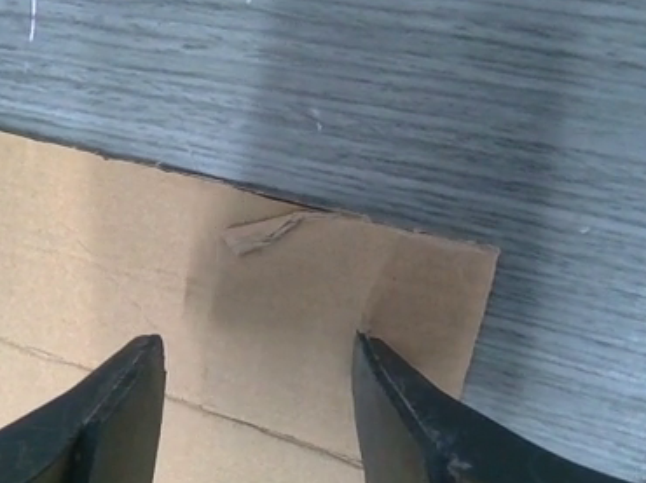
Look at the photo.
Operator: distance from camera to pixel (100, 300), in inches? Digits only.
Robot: 7
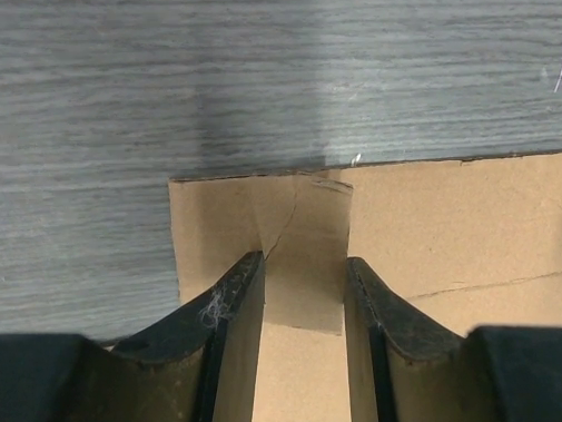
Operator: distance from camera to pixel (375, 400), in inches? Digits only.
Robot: 3
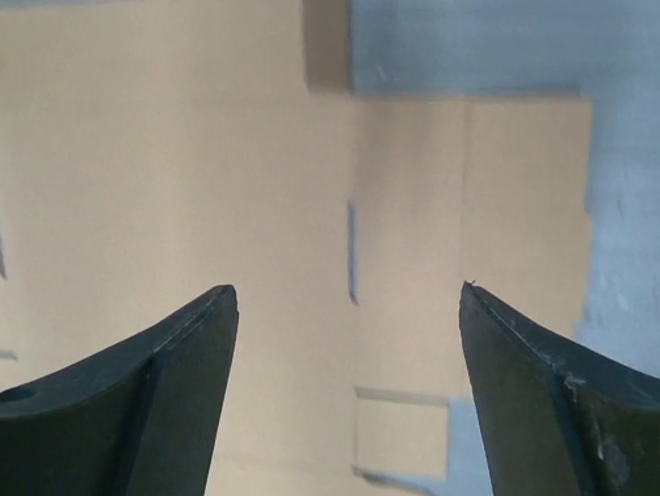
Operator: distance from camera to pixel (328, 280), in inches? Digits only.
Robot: 12
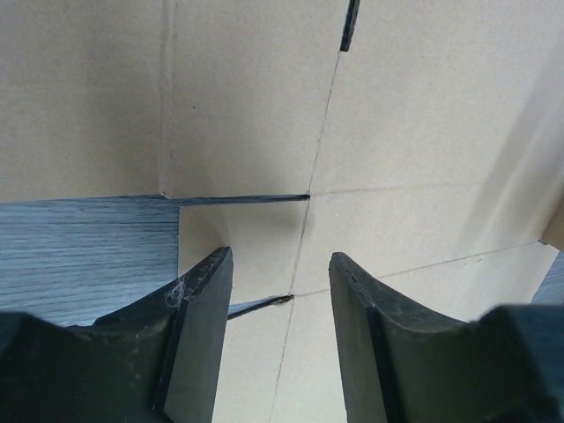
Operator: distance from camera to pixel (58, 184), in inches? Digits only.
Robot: 4
